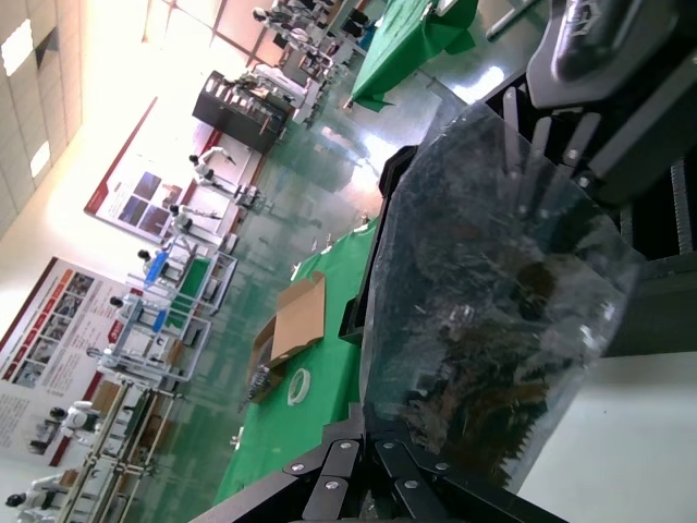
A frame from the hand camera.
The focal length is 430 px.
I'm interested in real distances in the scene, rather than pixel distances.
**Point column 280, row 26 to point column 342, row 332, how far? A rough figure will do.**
19 feet

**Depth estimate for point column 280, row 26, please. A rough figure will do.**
17 feet

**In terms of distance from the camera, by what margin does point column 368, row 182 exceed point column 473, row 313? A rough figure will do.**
11 feet

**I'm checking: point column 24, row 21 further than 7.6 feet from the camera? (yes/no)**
yes

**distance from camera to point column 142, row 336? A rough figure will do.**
21 feet

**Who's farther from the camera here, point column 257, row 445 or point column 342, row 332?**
point column 257, row 445

